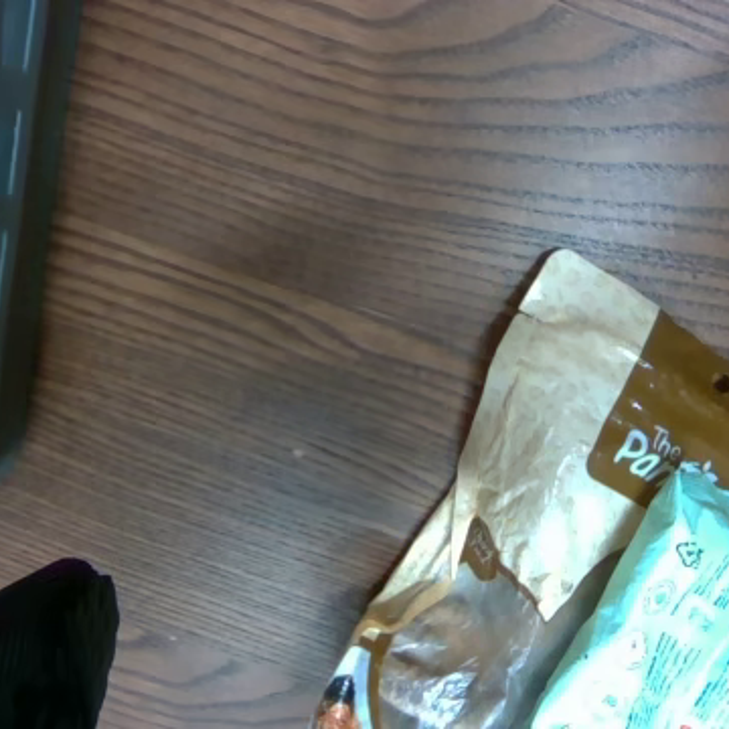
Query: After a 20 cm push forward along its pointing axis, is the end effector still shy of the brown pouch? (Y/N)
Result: N
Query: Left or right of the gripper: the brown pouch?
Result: right
